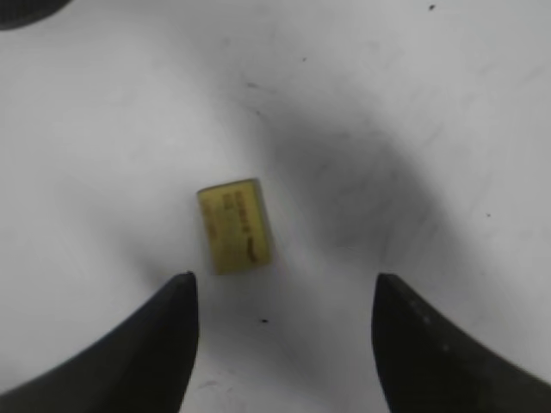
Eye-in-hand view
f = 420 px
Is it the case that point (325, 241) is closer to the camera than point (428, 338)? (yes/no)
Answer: no
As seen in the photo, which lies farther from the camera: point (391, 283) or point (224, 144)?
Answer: point (224, 144)
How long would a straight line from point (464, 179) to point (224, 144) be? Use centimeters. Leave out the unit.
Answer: 9.5
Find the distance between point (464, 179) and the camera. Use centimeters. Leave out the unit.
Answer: 16.8
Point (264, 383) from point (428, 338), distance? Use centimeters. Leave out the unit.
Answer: 10.7
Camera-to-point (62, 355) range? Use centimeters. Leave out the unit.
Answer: 16.6
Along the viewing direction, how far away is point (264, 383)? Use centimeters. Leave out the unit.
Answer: 17.3
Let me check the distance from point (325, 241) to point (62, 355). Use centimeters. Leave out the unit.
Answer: 11.2
